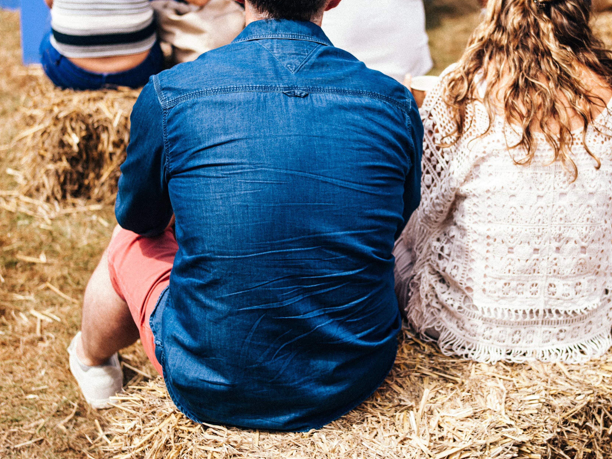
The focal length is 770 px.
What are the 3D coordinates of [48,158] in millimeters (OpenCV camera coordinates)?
(-1232, -342, 3769)

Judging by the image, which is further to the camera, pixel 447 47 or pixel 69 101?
pixel 447 47

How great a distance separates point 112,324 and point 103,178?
1.59 m

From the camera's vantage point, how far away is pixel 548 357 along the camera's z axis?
2.24 m

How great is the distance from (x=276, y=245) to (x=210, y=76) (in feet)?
1.33

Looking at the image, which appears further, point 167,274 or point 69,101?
point 69,101

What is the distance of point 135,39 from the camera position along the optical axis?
3.63m

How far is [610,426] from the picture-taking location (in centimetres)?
213

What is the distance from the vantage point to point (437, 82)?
2215 mm

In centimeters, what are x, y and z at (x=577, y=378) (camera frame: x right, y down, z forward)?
(78, 43, 218)

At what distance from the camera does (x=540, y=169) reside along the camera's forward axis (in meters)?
2.07

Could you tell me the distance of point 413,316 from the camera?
93.0 inches

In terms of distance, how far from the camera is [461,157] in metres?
2.11

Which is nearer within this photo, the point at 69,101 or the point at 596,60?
the point at 596,60

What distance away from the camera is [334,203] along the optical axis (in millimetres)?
1722

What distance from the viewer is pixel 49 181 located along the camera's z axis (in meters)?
3.81

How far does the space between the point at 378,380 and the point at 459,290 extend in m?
0.38

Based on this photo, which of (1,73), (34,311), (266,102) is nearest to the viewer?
(266,102)

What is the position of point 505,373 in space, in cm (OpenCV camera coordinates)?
(58, 42, 220)

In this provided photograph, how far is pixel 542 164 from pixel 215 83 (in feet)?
3.06

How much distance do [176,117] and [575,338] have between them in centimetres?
135

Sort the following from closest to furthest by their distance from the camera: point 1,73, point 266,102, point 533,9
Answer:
point 266,102, point 533,9, point 1,73

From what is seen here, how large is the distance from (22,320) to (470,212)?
191 cm
